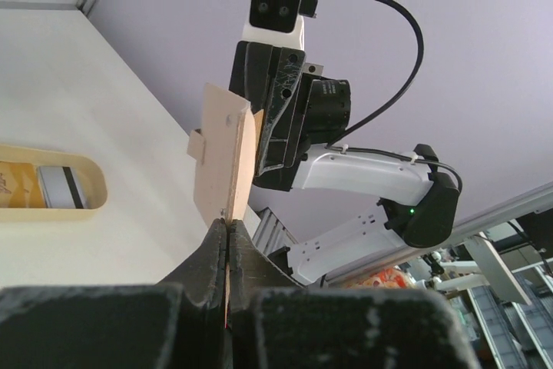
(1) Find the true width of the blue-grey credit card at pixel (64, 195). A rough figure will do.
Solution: Roughly 6 centimetres.
